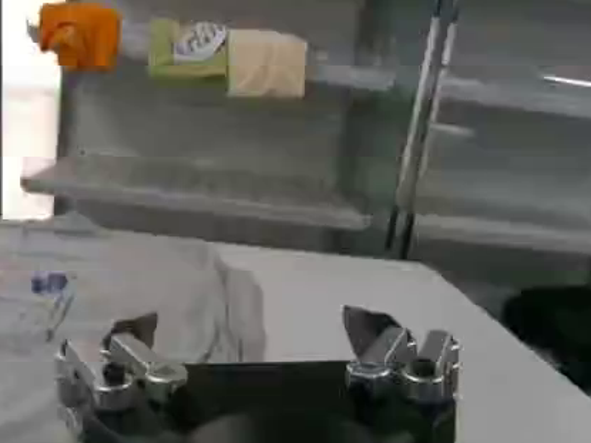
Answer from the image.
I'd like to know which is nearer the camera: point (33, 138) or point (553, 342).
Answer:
point (553, 342)
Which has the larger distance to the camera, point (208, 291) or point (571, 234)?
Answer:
point (571, 234)
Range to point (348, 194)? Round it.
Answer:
5 feet
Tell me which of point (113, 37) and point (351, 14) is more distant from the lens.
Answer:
point (351, 14)
